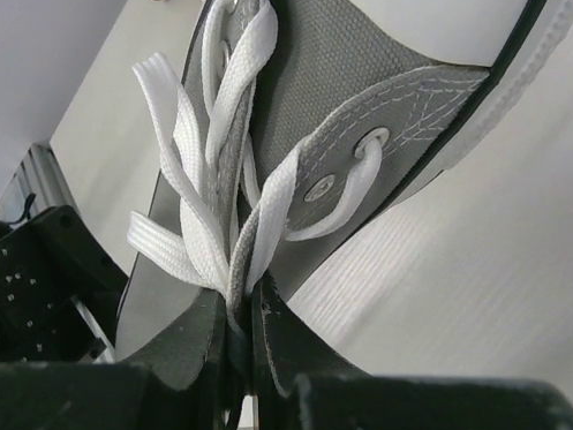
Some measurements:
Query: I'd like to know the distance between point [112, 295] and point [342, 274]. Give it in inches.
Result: Roughly 6.5 inches
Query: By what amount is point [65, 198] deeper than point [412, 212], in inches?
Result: Roughly 13.7 inches
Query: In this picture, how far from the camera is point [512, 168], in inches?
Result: Roughly 11.1 inches
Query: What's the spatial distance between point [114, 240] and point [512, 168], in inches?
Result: Roughly 17.3 inches
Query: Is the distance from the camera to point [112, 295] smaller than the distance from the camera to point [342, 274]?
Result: Yep
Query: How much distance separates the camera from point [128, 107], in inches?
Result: Roughly 24.0 inches
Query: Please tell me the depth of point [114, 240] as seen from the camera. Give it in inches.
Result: Roughly 21.4 inches
